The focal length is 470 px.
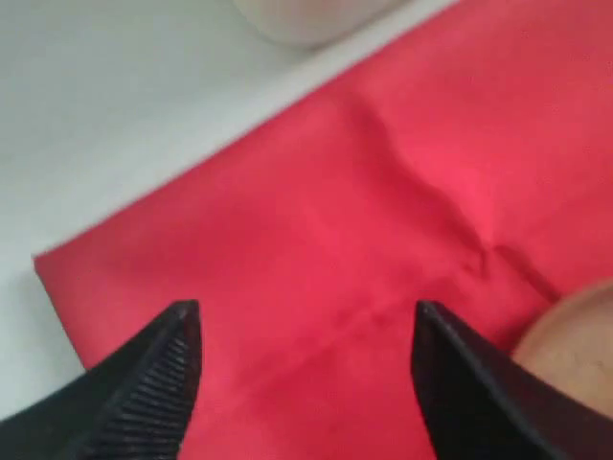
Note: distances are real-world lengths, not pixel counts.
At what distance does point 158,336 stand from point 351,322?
171mm

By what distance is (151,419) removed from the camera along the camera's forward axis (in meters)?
0.086

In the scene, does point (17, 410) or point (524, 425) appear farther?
point (17, 410)

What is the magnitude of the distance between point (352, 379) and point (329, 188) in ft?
0.336

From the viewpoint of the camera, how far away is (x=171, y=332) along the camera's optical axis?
0.096 metres

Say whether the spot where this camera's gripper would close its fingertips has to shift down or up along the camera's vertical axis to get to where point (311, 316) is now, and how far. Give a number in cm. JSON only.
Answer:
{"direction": "down", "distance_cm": 2.7}

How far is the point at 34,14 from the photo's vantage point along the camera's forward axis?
31.9 cm

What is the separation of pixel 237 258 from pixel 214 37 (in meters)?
0.137

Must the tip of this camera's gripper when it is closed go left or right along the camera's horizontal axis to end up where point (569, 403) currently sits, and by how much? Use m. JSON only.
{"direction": "right", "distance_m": 0.040}

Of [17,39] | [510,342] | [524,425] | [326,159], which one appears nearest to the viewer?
[524,425]

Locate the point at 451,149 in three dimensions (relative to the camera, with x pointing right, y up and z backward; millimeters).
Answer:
(79, 32, -255)

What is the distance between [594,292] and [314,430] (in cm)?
15.3

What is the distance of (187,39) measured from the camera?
0.295m

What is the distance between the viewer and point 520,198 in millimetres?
245

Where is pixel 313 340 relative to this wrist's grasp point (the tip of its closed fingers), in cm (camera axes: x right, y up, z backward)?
(0.3, -3.9, -13.4)

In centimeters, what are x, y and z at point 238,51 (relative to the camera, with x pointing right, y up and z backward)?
(-4.0, 9.5, -28.8)

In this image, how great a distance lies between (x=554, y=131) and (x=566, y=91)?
0.074ft

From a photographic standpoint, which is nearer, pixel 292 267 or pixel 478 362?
pixel 478 362

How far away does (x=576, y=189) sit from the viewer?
241 millimetres

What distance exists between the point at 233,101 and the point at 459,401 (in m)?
0.229

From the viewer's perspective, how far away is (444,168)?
0.254 metres

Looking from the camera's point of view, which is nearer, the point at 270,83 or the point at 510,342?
the point at 510,342

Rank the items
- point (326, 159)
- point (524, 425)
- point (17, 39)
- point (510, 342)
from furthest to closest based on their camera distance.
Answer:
point (17, 39), point (326, 159), point (510, 342), point (524, 425)

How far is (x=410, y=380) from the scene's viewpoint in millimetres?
243

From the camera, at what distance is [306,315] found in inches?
10.09

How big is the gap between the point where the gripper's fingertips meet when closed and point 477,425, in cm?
4.8

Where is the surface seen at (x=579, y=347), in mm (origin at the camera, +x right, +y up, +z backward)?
(132, -66, -228)
